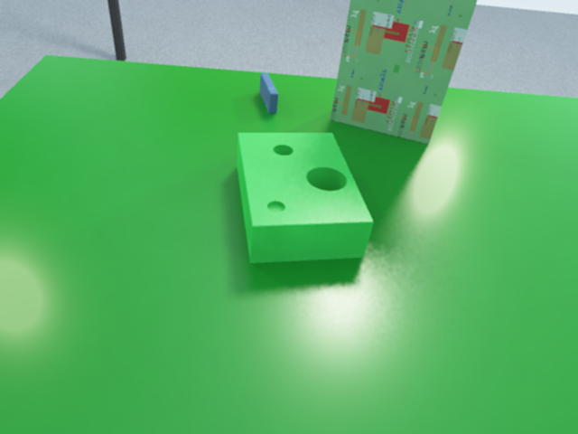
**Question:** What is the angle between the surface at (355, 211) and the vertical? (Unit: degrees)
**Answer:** Roughly 90 deg

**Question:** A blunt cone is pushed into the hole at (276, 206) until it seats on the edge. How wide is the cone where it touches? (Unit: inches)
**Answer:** Roughly 0.5 inches

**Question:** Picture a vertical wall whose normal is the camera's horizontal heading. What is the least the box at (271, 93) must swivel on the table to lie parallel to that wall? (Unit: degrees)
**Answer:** Roughly 76 deg

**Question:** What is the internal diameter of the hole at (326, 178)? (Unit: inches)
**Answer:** Roughly 1.1 inches

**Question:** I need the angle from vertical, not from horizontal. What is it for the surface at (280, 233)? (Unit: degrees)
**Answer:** Roughly 0 deg

